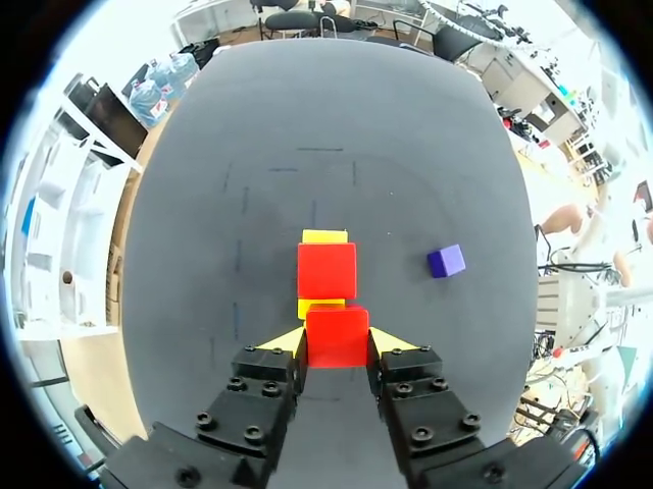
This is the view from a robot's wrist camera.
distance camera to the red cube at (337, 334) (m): 0.101
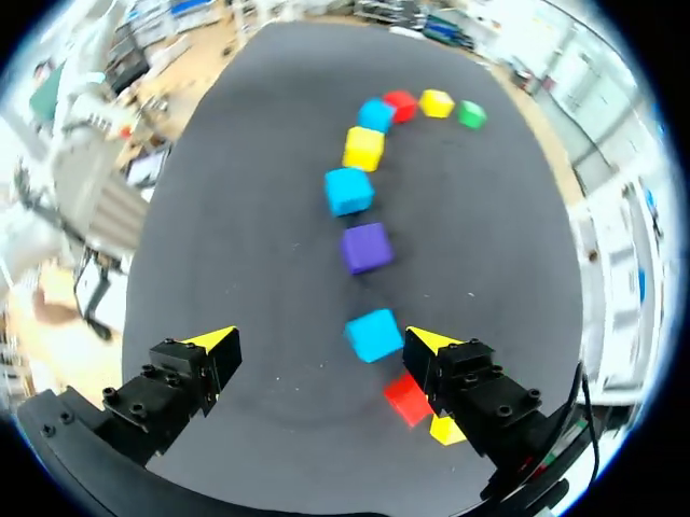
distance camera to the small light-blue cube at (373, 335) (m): 0.146
